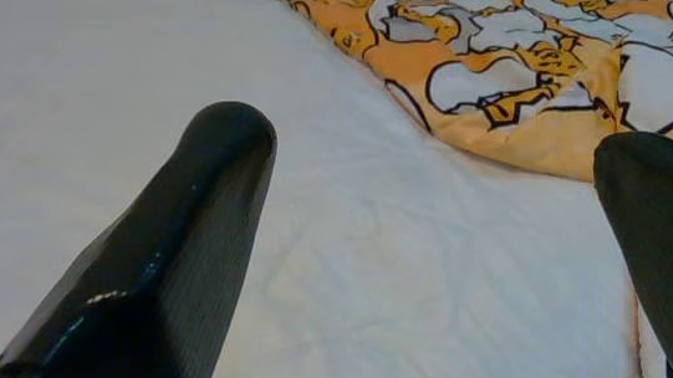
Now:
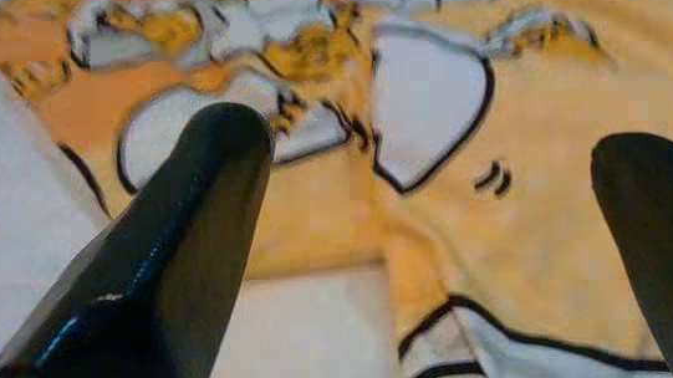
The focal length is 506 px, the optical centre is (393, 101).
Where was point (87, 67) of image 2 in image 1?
[390, 39]
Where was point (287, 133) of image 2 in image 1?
[550, 97]
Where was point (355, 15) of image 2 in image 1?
[575, 43]
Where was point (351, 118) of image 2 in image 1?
[593, 98]
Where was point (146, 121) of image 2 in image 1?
[441, 76]
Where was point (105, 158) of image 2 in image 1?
[420, 92]
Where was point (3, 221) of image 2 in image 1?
[362, 112]
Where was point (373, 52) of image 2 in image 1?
[623, 55]
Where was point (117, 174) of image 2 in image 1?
[429, 101]
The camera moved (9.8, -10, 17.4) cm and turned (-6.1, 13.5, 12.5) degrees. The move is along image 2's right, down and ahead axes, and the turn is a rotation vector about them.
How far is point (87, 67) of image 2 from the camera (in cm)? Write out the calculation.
In image 1: (390, 39)
Lens distortion: small
Without the rotation = (390, 39) rotated by (6.1, -13.5, -12.5) degrees = (248, -4)
Disparity in x = 248 - 87 = 161 px
Pixels from centre = 248 - 393 = -145 px
Depth = (focal length · move right - pixels from centre · move ahead) / disparity = (506 · 9.8 - (-145) · 17.4) / 161 = (4958.8 - (-2523)) / 161 = 7481.8 / 161 = 46.5 cm
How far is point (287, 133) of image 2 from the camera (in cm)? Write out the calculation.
In image 1: (550, 97)
Lens distortion: small
Without the rotation = (550, 97) rotated by (6.1, -13.5, -12.5) degrees = (418, 24)
Disparity in x = 418 - 287 = 131 px
Pixels from centre = 418 - 393 = 25 px
Depth = (focal length · move right - pixels from centre · move ahead) / disparity = (506 · 9.8 - 25 · 17.4) / 131 = (4958.8 - 435) / 131 = 4523.8 / 131 = 34.5 cm
